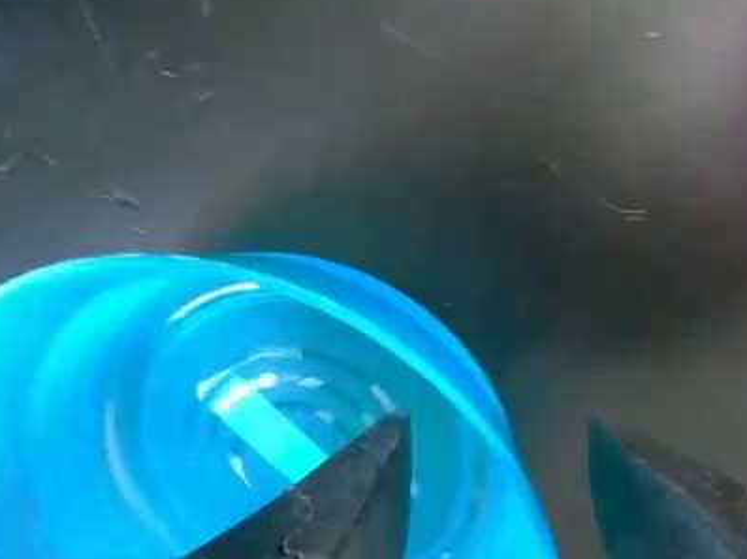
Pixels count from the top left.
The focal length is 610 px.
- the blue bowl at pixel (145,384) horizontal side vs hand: Left
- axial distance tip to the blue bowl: 28mm
